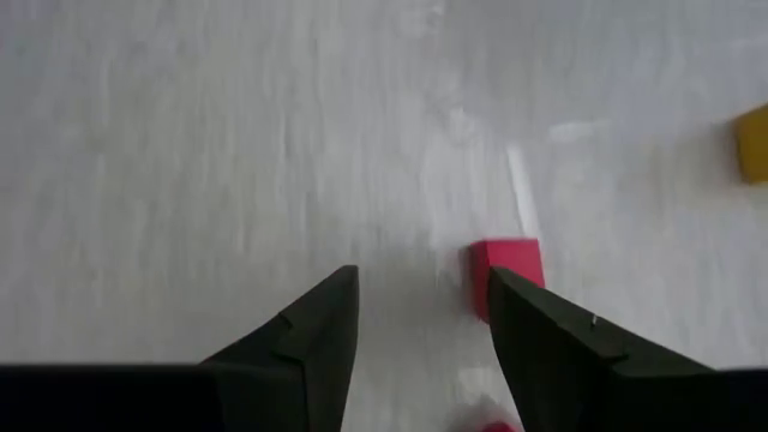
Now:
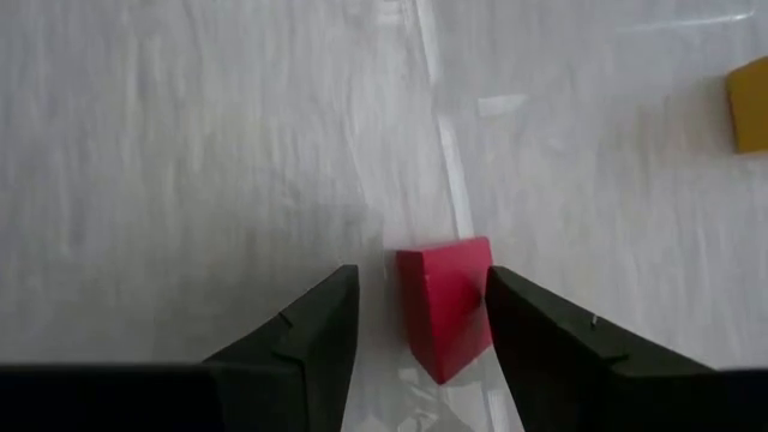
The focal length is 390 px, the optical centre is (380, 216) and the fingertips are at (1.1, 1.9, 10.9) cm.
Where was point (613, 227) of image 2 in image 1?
[632, 241]
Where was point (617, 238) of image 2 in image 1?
[635, 249]
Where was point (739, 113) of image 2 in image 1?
[741, 152]
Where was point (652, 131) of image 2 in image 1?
[665, 167]
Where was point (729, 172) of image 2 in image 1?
[734, 199]
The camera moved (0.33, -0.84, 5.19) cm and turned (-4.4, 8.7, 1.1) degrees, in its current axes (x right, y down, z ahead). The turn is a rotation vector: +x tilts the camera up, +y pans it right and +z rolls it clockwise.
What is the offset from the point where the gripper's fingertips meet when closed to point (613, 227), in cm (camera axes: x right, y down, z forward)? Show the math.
Same point in image 1: (632, 241)
Lens distortion: small
With the camera's turn undone = (632, 241) rotated by (4.4, -8.7, -1.1) degrees = (555, 206)
Disparity in x = 555 - 613 = -58 px
Pixels from centre = 555 - 380 = 175 px
Depth = (focal length × move right - pixels from centre × move ahead) / disparity = (390 × 0.33 - 175 × 5.19) / (-58) = (128.7 - 908.25) / (-58) = -779.55 / (-58) = 13.4 cm
Right of the camera = (x - centre x) × depth / focal length = (613 - 380) × 13.4 / 390 = 8.0 cm
Down from the camera = (y - centre y) × depth / focal length = (227 - 216) × 13.4 / 390 = 0.4 cm
From the fingertips = (right, down, depth) - fingertips = (8.0, 0.4, 13.4) - (1.1, 1.9, 10.9) = (6.9, -1.5, 2.5) cm
Would closing now pinch that exact spot? no
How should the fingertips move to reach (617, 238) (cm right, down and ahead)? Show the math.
Same point in image 1: (635, 249)
Lens distortion: small
With the camera's turn undone = (635, 249) rotated by (4.4, -8.7, -1.1) degrees = (557, 214)
Disparity in x = 557 - 617 = -60 px
Pixels from centre = 557 - 380 = 177 px
Depth = (focal length × move right - pixels from centre × move ahead) / disparity = (390 × 0.33 - 177 × 5.19) / (-60) = (128.7 - 918.63) / (-60) = -789.93 / (-60) = 13.2 cm
Right of the camera = (x - centre x) × depth / focal length = (617 - 380) × 13.2 / 390 = 8.0 cm
Down from the camera = (y - centre y) × depth / focal length = (238 - 216) × 13.2 / 390 = 0.7 cm
From the fingertips = (right, down, depth) - fingertips = (8.0, 0.7, 13.2) - (1.1, 1.9, 10.9) = (6.9, -1.2, 2.3) cm
Would closing now pinch that exact spot? no
